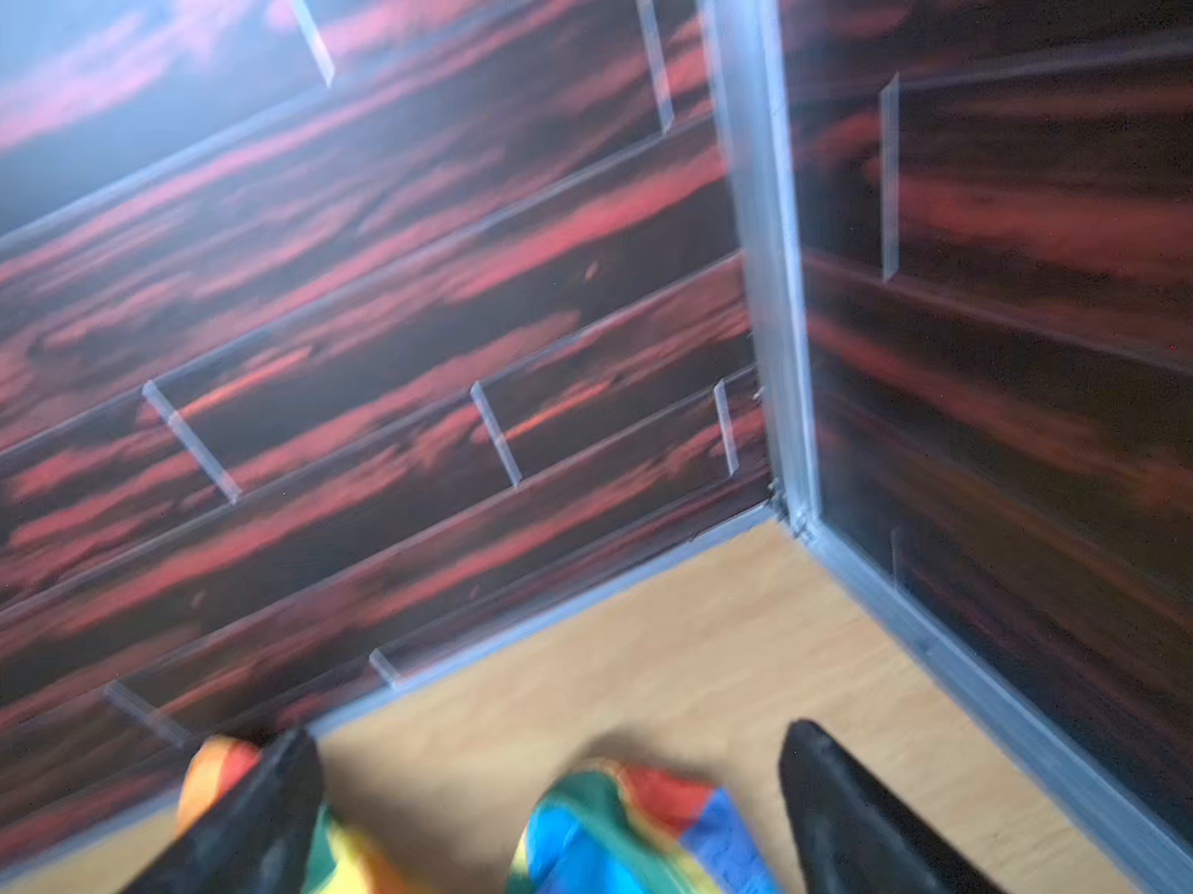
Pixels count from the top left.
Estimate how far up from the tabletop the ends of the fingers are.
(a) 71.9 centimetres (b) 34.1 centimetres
b

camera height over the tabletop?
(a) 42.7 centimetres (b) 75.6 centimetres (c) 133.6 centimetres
a

